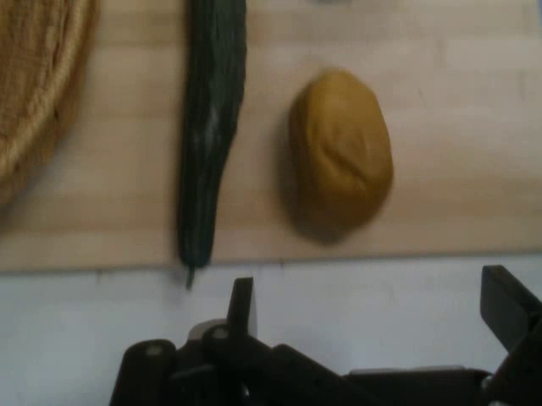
- Please give distance of the long dark green cucumber at [209, 128] from the surface at [116, 215]. In inches, please.
- The distance separating the long dark green cucumber at [209, 128] and the surface at [116, 215] is roughly 3.3in.
- I'd like the distance from the camera to the surface at [252, 273]. In inches, please.
- The surface at [252, 273] is at a depth of 12.7in.
- The long dark green cucumber at [209, 128] is how far from the camera? In inches, please.
- The camera is separated from the long dark green cucumber at [209, 128] by 11.8in.
- What depth would a depth sensor at the camera report for the surface at [262, 13]? In inches, please.
- Along the camera's viewing axis, the surface at [262, 13] is 13.6in out.
- how far away is the surface at [227, 108] from the surface at [343, 63]
In inches, please.
- From the surface at [343, 63] to the surface at [227, 108] it is 3.6in.
- Is the surface at [227, 108] out past 9.2in from the camera? Reply YES or NO.
- YES
- So how far is the surface at [243, 158] from the surface at [252, 273]? In inches, please.
- The surface at [252, 273] lies at a distance from the surface at [243, 158] of about 2.9in.
- Estimate the real-world distance between the surface at [92, 225] and the surface at [262, 13]. In inches, please.
- The actual distance between the surface at [92, 225] and the surface at [262, 13] is close to 7.0in.
